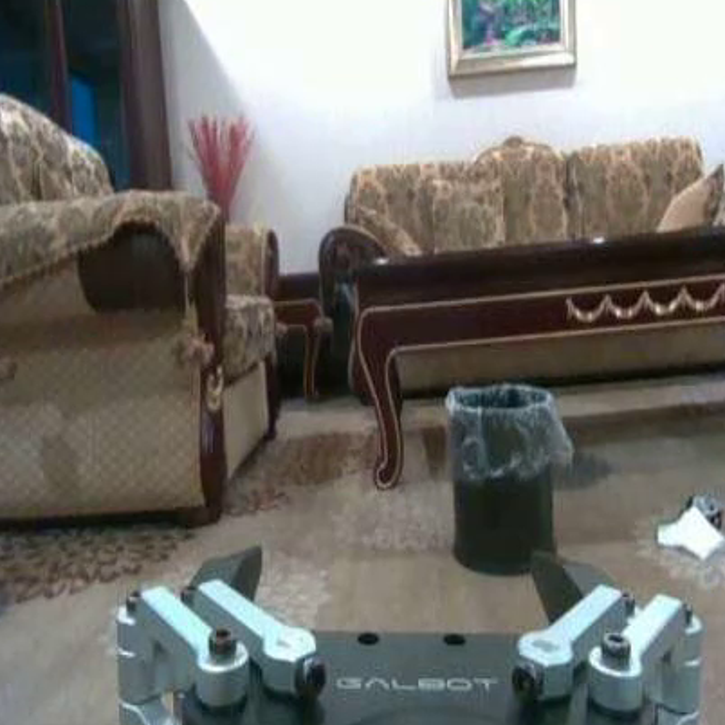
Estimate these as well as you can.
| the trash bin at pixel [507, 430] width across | 20.3 centimeters |
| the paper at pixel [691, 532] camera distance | 121.0 centimeters |
